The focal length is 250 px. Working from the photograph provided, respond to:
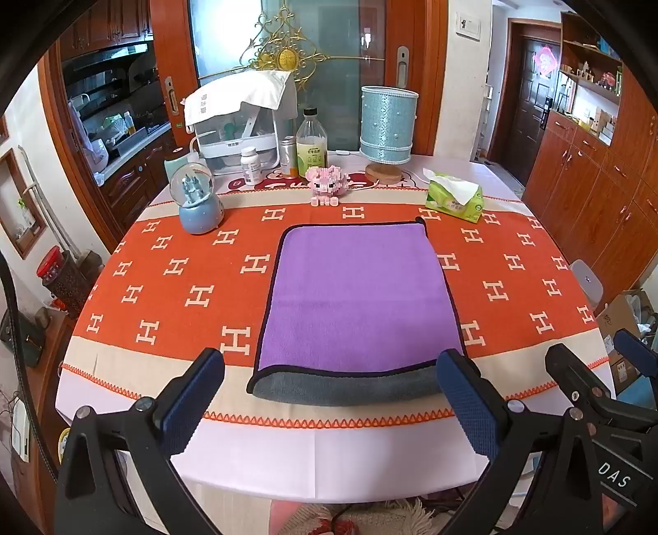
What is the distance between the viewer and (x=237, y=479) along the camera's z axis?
0.218m

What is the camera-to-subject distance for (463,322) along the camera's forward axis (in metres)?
0.350

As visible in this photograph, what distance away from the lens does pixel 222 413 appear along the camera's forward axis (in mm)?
274

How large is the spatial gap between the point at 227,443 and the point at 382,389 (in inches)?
8.14

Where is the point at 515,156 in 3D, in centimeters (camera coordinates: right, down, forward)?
(231.8, -150.5, 219.5)

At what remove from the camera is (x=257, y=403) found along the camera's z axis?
28.5 centimetres

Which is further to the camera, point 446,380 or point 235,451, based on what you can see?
point 235,451

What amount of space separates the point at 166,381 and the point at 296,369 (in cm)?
20.4

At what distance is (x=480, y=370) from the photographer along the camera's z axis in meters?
0.298

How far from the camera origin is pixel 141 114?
1307mm

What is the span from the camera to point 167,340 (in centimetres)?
33.9

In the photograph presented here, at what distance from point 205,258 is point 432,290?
1.375ft

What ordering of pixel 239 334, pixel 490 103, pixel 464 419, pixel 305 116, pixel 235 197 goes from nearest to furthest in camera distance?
1. pixel 464 419
2. pixel 239 334
3. pixel 305 116
4. pixel 235 197
5. pixel 490 103

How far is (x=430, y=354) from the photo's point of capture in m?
0.318

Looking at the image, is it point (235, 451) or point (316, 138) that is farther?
point (316, 138)

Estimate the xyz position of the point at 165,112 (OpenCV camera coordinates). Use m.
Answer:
(-1.447, -1.483, 1.538)

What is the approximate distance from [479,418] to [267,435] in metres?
0.269

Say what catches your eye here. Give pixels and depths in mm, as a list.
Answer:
- table (313,457): 242 mm
- purple towel (354,296): 384 mm
- green tissue pack (450,200): 490 mm
- pink block pig (329,181): 512 mm
- snow globe (198,202): 455 mm
- blue lamp (387,128): 492 mm
